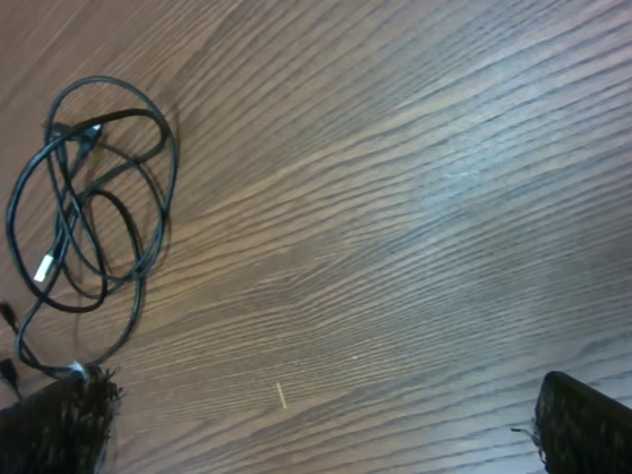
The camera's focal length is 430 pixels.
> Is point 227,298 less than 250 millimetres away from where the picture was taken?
nope
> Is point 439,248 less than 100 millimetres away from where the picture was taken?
nope
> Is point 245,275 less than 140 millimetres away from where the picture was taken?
nope
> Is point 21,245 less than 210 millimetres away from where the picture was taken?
nope
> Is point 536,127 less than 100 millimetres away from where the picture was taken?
nope
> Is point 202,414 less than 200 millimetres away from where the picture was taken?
nope
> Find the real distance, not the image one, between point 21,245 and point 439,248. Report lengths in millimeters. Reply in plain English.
My estimate is 457 millimetres.
